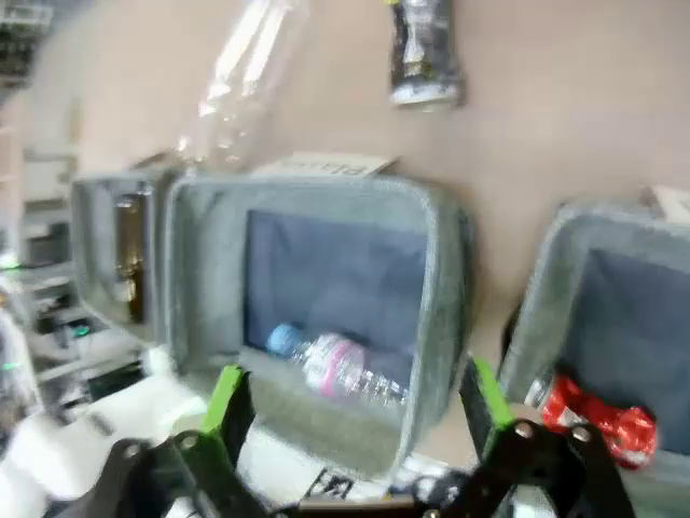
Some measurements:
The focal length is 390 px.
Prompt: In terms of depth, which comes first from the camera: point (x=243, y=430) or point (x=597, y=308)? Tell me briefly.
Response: Point (x=243, y=430) sits closer.

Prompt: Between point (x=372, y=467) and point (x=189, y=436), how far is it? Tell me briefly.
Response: They're about 22 centimeters apart.

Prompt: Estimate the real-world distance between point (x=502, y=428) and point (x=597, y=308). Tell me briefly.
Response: Looks like 22 centimeters.

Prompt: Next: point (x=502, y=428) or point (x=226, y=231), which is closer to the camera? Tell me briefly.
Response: Looks like point (x=502, y=428).

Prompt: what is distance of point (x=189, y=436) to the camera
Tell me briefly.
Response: Roughly 10 centimeters.

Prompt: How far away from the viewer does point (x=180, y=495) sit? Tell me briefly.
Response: 10 centimeters from the camera.

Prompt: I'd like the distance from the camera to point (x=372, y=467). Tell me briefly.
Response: Roughly 28 centimeters.

